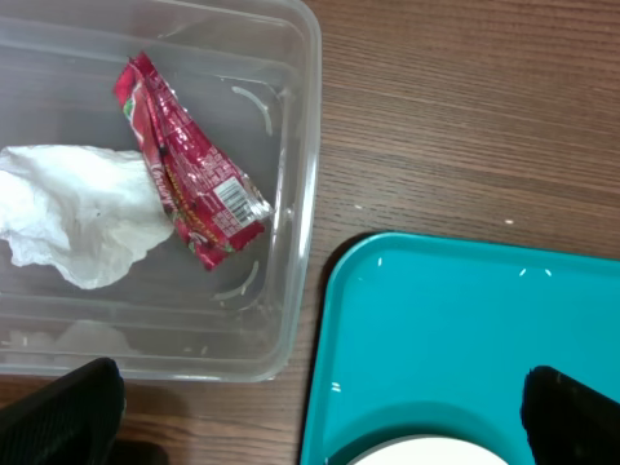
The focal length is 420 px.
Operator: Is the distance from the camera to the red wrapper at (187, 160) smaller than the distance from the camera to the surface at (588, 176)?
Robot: yes
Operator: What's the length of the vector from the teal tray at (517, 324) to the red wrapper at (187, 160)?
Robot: 27.2 cm
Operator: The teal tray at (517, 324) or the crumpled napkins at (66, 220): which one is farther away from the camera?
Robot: the teal tray
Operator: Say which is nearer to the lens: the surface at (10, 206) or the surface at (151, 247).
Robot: the surface at (10, 206)
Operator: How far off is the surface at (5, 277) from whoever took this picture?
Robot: 28.4 cm
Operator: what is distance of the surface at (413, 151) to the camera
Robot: 31.0 cm
